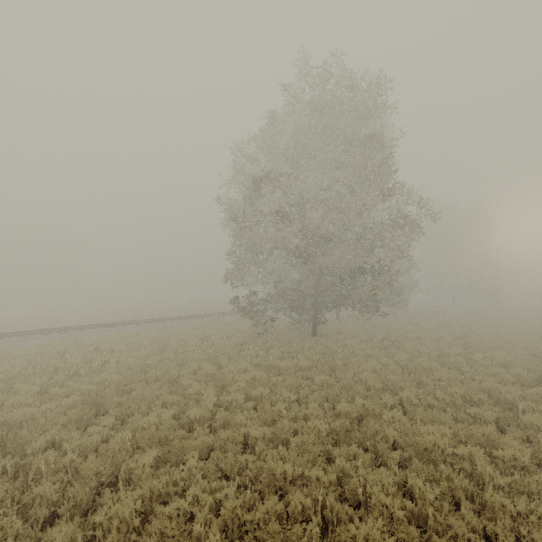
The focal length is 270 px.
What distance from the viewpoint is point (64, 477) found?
5598 mm

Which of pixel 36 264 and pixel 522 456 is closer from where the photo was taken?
pixel 522 456

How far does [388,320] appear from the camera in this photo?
28875 millimetres

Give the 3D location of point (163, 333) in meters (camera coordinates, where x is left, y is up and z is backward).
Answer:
(8.83, -5.13, -22.33)

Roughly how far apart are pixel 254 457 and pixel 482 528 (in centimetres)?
402

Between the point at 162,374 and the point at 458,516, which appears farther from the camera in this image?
the point at 162,374

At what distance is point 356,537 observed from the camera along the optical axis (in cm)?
401

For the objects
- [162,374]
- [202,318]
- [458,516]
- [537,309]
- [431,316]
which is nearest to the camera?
[458,516]

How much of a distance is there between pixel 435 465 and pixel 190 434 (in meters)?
6.01

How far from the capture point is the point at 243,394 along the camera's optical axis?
8914 mm

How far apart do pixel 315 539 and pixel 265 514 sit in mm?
943

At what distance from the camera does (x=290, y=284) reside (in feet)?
70.1

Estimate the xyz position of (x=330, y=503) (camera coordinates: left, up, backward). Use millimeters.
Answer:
(-1074, -4182, -4875)

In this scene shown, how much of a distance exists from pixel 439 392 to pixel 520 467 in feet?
9.80

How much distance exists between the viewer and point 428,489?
15.6 ft

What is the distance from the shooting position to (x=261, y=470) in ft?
18.1

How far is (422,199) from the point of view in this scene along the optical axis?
17.5 meters

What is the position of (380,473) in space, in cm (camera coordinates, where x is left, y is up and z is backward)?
(-225, -415, -555)

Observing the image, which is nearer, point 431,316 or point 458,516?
point 458,516

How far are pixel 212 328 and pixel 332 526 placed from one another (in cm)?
2098

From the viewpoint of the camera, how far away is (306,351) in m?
14.4

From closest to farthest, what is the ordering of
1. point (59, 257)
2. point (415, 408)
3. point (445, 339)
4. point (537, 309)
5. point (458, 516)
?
1. point (458, 516)
2. point (415, 408)
3. point (445, 339)
4. point (537, 309)
5. point (59, 257)
